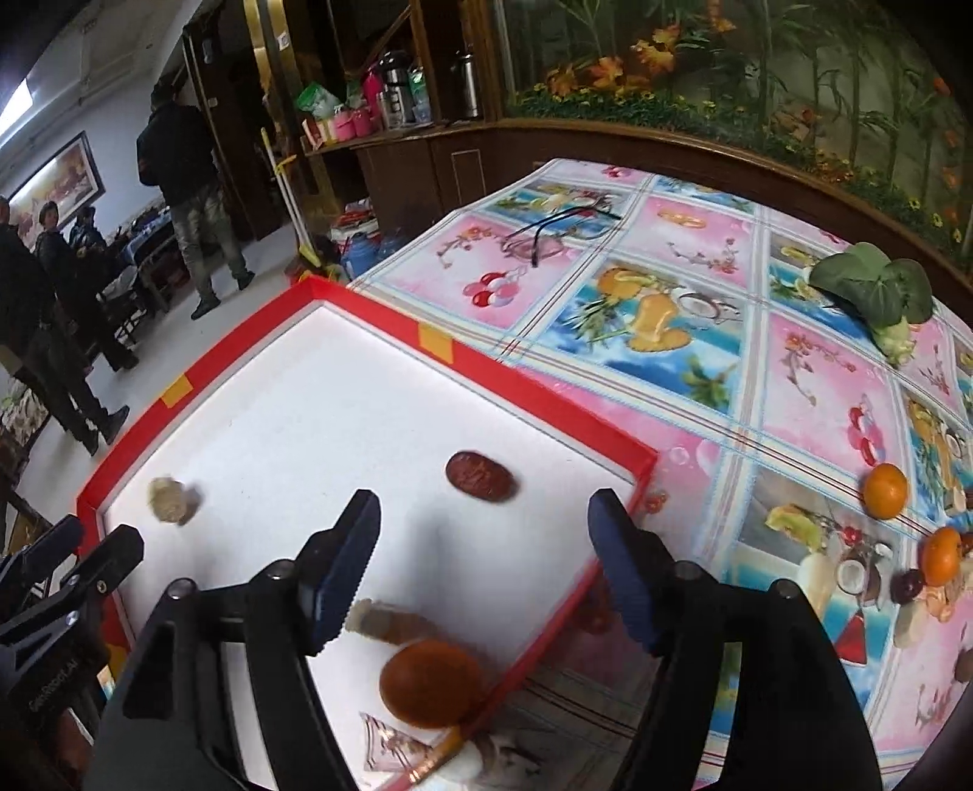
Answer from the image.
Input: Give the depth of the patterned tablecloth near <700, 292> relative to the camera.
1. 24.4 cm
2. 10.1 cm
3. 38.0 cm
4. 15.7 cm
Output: 1. 24.4 cm
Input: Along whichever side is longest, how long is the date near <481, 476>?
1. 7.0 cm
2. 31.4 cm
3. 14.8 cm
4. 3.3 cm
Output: 4. 3.3 cm
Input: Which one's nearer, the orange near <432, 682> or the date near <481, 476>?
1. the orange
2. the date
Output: 1. the orange
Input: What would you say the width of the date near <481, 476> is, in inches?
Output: 0.7 in
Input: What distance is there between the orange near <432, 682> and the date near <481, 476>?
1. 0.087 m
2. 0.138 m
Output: 1. 0.087 m
